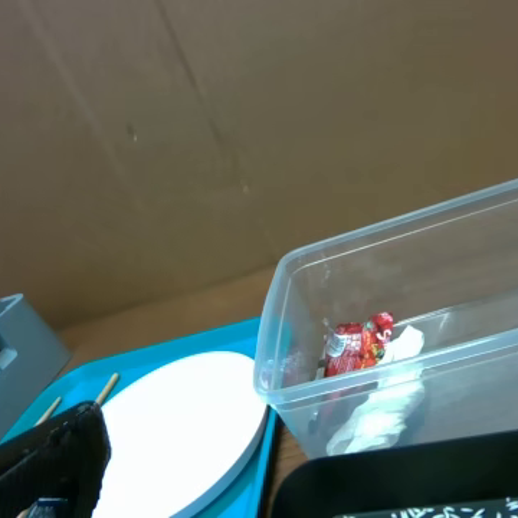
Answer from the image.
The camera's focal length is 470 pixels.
the red wrapper approach-axis distance ahead of gripper (millimetres) = 259
the red wrapper left/right of gripper = right
